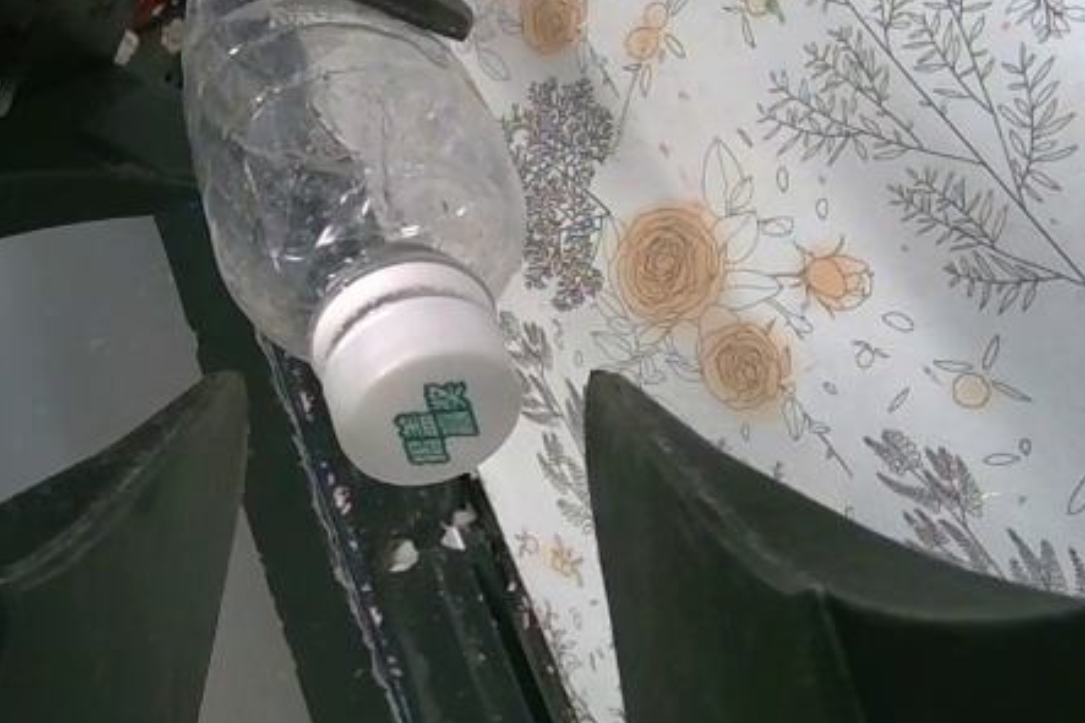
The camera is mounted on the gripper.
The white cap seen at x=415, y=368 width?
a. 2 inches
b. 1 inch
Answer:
b
